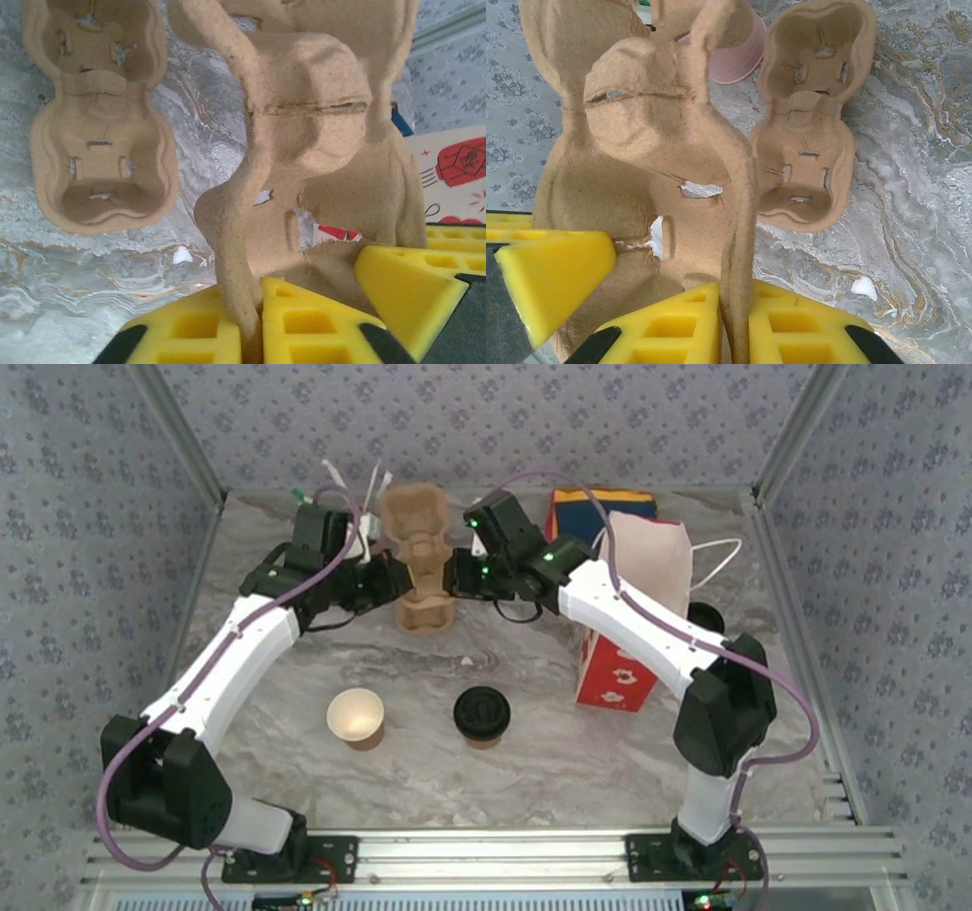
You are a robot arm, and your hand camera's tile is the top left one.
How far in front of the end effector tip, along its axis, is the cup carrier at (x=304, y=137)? 0.7 centimeters
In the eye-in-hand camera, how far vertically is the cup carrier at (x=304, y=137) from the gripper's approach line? 4.9 centimeters up
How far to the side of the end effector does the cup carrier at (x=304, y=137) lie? 1.4 centimeters right
